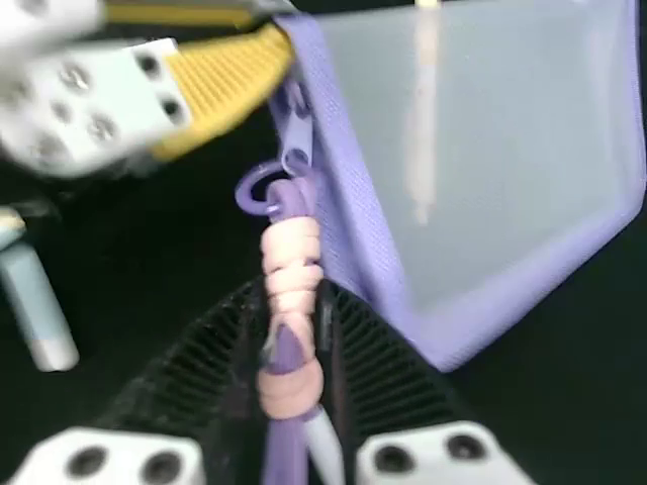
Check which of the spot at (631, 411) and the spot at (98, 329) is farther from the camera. That's the spot at (631, 411).
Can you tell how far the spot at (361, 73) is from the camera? It's roughly 221 millimeters from the lens.
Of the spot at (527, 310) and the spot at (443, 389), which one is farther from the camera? It would be the spot at (527, 310).
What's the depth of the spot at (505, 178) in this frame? It's 245 millimeters away.
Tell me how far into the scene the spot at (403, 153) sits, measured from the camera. That's 229 millimeters.
